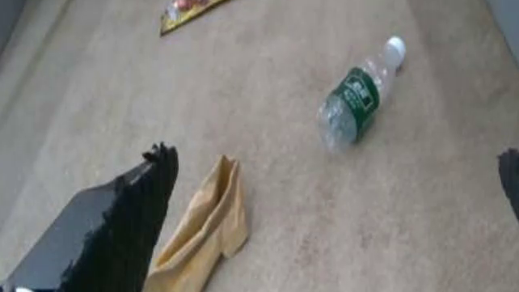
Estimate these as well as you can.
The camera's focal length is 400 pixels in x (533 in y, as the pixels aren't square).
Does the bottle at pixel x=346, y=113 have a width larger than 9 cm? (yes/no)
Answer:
no
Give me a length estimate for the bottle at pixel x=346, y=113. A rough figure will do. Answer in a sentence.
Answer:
The true length of the bottle at pixel x=346, y=113, not its pixel size, is 18 cm.
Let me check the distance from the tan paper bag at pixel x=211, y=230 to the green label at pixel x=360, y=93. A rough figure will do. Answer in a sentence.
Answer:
The distance from the tan paper bag at pixel x=211, y=230 to the green label at pixel x=360, y=93 is 24 cm.
